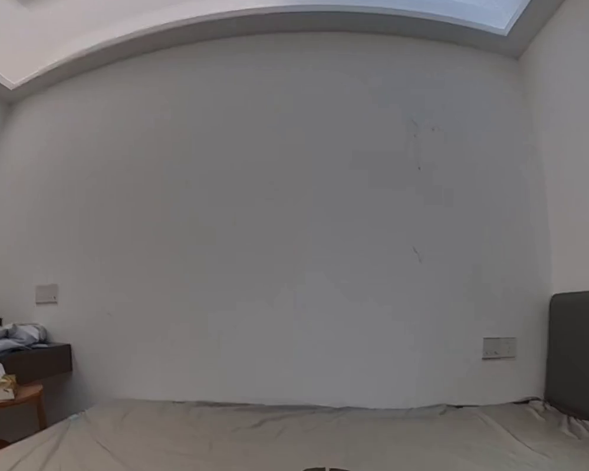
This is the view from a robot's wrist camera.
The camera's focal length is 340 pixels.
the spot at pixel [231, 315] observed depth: 1.3 m
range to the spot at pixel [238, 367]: 1.3 m
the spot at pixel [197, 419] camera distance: 1.1 m
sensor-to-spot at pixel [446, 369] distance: 1.2 m
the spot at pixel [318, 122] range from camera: 1.5 m
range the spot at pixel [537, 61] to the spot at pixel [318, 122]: 1.2 m
